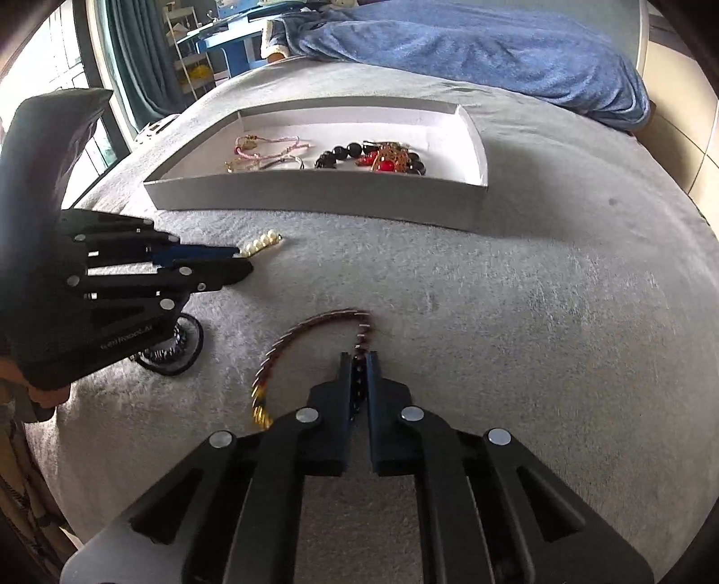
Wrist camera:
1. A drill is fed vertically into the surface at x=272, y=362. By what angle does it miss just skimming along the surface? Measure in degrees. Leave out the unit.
90
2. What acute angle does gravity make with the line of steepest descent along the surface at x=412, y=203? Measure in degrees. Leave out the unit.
3
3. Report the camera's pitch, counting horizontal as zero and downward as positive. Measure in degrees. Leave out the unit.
54
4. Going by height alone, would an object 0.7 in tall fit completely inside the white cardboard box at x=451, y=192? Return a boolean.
true
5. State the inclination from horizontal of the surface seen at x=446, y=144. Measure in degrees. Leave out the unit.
3
